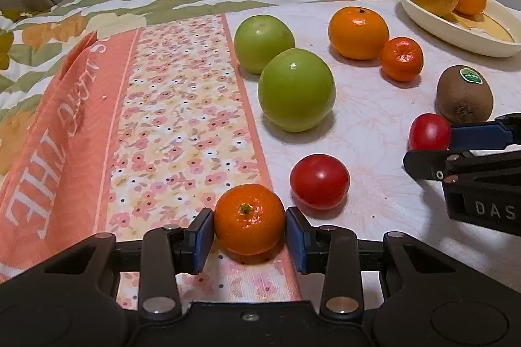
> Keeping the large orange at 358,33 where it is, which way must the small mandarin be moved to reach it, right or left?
Right
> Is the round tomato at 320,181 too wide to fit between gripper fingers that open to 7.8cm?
Nope
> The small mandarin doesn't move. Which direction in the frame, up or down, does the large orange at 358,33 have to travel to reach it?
Down
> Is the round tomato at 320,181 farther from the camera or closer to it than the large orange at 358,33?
Closer
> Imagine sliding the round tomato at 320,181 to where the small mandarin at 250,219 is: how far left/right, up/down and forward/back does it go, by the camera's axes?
Left 3.7cm, down 1.4cm, back 2.3cm
